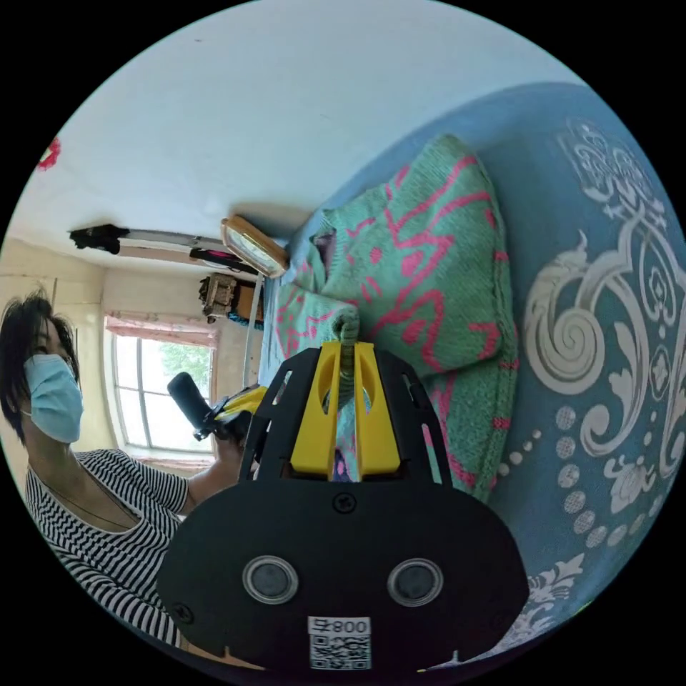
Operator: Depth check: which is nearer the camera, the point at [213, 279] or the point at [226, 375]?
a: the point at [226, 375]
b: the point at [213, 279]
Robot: b
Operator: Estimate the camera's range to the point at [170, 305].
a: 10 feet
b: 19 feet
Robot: a
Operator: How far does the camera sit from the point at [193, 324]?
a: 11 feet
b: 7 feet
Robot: a
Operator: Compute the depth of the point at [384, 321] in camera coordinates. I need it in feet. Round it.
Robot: 1 foot
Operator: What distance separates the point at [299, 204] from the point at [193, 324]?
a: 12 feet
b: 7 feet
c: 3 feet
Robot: a
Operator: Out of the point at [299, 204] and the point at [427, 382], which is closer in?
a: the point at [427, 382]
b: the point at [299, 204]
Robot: a
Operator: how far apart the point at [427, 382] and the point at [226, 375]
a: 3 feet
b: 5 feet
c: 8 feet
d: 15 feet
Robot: d
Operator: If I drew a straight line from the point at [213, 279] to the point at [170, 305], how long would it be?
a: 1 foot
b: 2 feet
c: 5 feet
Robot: c
